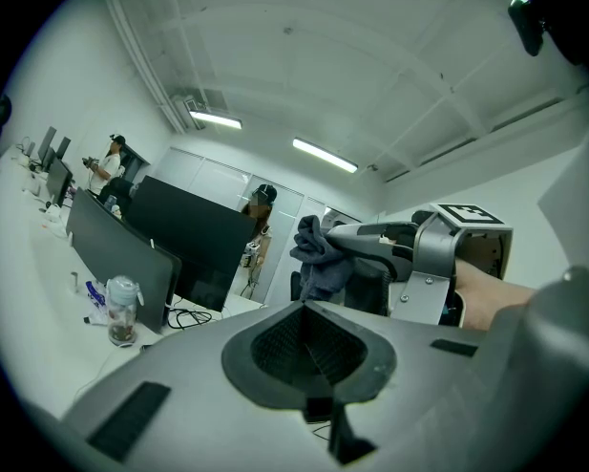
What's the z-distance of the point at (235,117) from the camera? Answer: 2.75 metres
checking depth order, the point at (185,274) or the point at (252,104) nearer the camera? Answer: The point at (185,274)
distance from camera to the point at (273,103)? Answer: 2.19 metres
